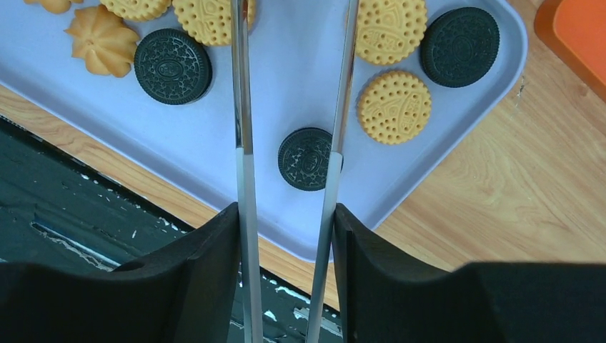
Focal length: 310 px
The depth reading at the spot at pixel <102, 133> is 21.6 centimeters.
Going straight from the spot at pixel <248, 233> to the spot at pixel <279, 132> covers 10.7 centimeters.
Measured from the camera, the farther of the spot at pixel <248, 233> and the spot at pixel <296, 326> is the spot at pixel <296, 326>.
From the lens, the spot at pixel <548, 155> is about 22.8 centimeters away.
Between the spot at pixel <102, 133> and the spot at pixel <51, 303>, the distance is 21.3 centimeters.
